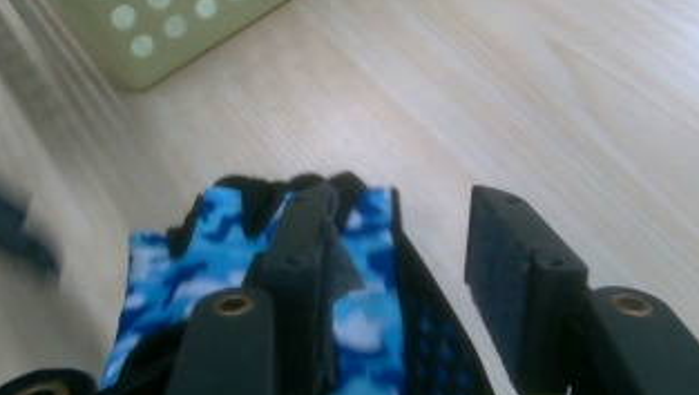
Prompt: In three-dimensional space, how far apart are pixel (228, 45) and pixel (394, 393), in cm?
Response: 16.6 cm.

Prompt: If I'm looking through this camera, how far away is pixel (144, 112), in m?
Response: 0.207 m.

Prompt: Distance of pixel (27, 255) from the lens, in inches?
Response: 4.9 in.

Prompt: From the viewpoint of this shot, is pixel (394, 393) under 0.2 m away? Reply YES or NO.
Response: YES.

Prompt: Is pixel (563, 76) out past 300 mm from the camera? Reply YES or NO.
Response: NO.

